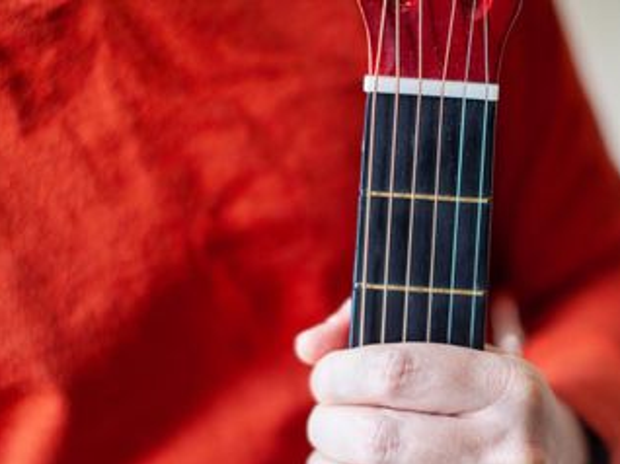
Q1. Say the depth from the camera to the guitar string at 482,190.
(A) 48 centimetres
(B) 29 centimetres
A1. A

